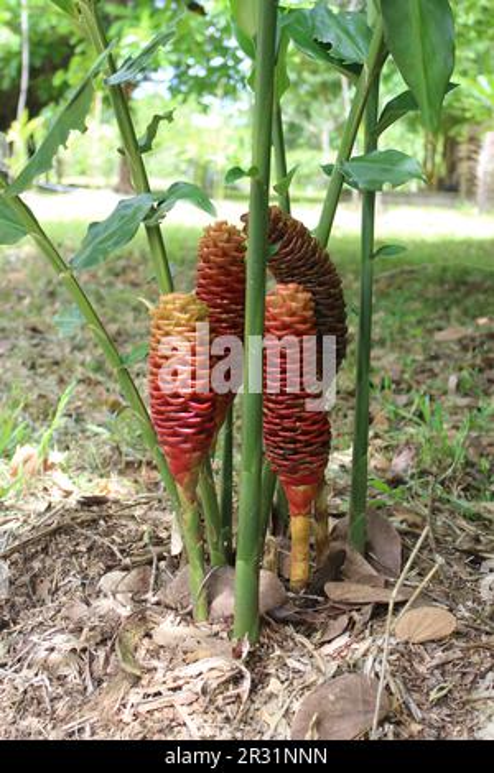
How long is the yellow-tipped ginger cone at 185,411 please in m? Approximately 0.34 meters.
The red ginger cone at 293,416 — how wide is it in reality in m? Just about 0.07 meters.
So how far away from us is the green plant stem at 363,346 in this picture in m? Roughly 1.47 meters from the viewpoint.
